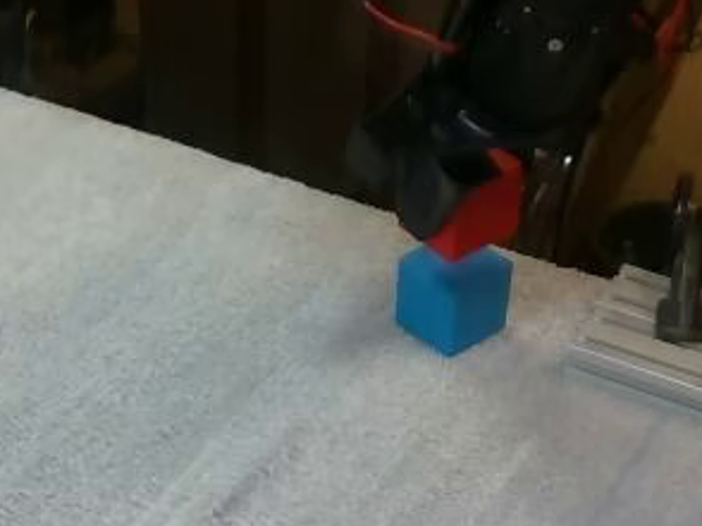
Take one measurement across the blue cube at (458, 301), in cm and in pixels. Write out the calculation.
True span ~ 5.5 cm
Edge pixels: (394, 299), (506, 303)
Apparent span = sqrt((506 - 394)**2 + (303 - 299)**2) = 112 px
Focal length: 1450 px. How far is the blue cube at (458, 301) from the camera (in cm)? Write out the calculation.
Depth = focal length * true span / apparent span = 1450 * 5.5 / 112 = 71.2 cm
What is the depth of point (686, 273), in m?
0.705
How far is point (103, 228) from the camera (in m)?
0.835
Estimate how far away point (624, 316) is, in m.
0.713
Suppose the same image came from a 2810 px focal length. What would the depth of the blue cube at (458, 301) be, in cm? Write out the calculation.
Depth = focal length * true span / apparent span = 2810 * 5.5 / 112 = 138.0 cm
